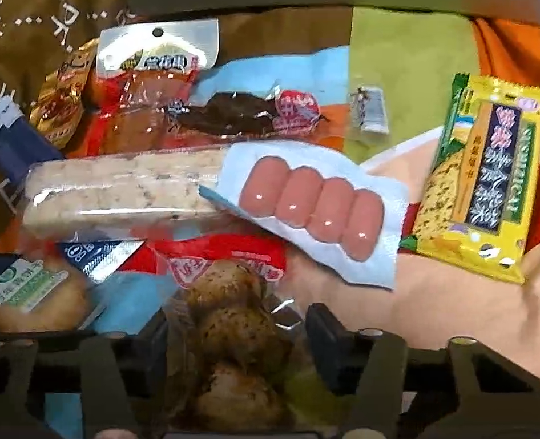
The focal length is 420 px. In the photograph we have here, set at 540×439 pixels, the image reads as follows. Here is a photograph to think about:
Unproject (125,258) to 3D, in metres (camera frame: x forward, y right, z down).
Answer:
(0.206, -0.073, 0.020)

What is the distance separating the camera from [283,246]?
0.627 feet

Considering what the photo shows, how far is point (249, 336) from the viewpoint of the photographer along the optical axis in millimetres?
129

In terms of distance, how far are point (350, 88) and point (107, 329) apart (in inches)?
6.95

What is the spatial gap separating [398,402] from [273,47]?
0.235 m

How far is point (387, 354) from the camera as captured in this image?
0.287 feet

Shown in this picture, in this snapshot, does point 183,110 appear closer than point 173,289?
No

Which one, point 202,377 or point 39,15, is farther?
point 39,15

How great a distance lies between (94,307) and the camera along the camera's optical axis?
0.180 m

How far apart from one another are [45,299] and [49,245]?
0.122 ft

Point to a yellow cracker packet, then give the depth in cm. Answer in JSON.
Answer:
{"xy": [488, 178], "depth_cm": 17.5}

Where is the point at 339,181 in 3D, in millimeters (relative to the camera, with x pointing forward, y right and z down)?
(182, 30, -16)

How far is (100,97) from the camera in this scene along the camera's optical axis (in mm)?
248

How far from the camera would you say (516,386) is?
7.0cm

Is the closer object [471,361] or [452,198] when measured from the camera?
[471,361]

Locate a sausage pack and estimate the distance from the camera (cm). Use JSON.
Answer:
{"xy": [314, 213], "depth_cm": 17.7}

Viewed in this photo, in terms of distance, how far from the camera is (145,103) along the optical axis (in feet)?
0.769

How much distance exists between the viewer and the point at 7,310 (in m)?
0.158

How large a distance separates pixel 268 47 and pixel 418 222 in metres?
0.150
